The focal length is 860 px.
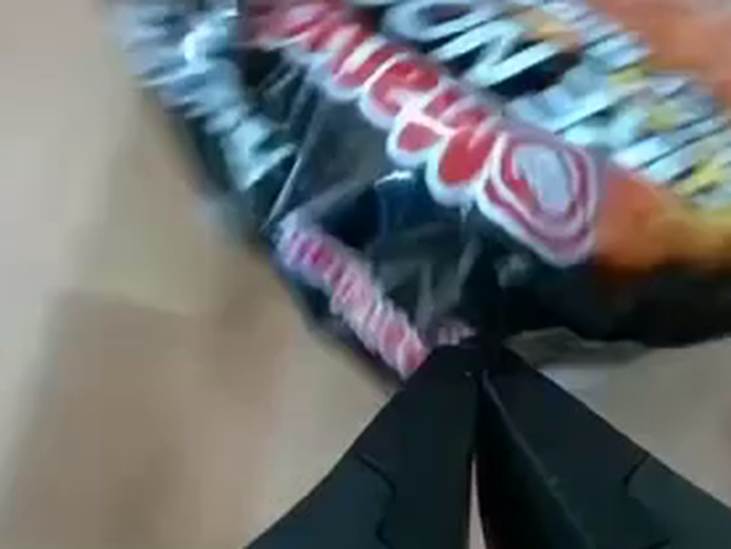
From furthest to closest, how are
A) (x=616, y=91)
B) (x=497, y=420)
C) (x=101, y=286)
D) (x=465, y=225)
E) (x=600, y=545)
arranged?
(x=101, y=286) → (x=616, y=91) → (x=465, y=225) → (x=497, y=420) → (x=600, y=545)

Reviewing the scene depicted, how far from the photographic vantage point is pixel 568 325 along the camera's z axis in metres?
0.120

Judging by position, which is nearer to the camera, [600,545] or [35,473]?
[600,545]

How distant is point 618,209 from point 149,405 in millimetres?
92

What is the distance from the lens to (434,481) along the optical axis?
7.0 centimetres

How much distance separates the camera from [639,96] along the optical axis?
0.141m

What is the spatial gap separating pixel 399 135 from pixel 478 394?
0.166 ft

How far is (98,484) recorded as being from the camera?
156mm

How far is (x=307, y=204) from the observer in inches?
5.23

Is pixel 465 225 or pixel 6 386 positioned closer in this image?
pixel 465 225

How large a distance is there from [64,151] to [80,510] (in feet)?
0.232

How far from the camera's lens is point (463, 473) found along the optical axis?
72mm

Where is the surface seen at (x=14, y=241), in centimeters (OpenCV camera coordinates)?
(-6.8, -0.7, 16.8)

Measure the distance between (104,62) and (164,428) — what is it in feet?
0.262

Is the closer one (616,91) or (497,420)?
(497,420)

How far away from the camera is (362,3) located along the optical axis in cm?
14.5

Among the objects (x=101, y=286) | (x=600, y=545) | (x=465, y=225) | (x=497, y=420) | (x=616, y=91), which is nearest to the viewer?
(x=600, y=545)

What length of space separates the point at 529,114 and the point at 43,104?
0.104m

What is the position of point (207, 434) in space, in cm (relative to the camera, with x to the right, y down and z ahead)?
(-2.9, 3.0, 16.2)

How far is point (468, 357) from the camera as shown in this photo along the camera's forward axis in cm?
10.1

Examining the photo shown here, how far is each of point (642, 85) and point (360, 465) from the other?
98 mm

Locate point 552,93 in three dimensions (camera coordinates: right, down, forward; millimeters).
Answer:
(31, -30, 137)

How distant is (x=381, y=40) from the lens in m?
0.140
